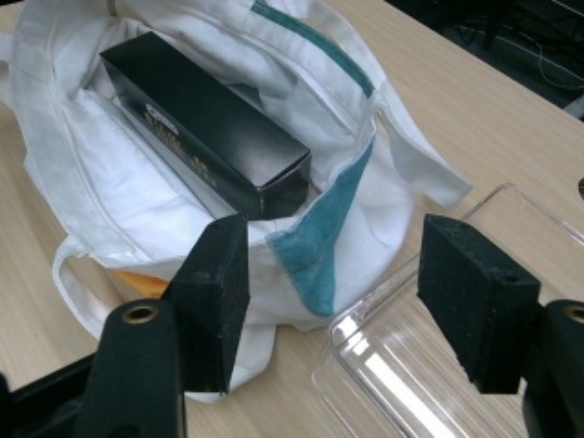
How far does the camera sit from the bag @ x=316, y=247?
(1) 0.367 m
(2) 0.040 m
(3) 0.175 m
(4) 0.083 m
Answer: 3
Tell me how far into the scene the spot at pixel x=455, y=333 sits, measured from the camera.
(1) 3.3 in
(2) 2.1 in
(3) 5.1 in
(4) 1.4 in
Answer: 1
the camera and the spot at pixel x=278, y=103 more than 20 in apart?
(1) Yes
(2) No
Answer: 2
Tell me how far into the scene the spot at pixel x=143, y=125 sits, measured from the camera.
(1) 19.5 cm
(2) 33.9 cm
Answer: 2
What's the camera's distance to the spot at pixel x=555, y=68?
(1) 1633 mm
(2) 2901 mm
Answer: 1
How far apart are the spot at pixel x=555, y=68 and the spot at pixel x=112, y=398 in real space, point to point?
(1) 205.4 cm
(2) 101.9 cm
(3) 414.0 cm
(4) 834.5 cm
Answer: 1
